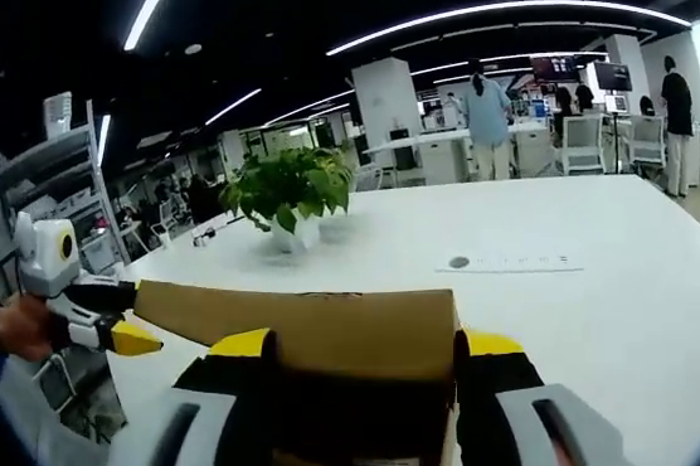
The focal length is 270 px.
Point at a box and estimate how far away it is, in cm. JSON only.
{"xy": [339, 344], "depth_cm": 9.9}
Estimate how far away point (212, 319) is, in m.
0.136
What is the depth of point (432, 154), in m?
3.009
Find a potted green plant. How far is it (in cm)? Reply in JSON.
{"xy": [285, 190], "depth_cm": 63.6}
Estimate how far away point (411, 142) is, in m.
3.250
